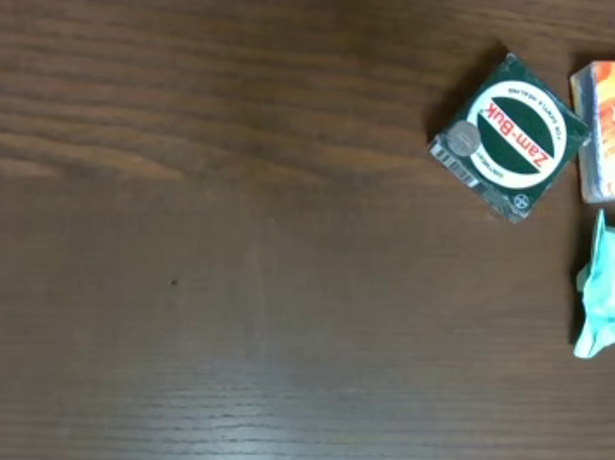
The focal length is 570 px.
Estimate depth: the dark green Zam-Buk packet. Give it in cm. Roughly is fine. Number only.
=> 30
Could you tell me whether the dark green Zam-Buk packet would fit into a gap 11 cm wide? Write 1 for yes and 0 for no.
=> 1
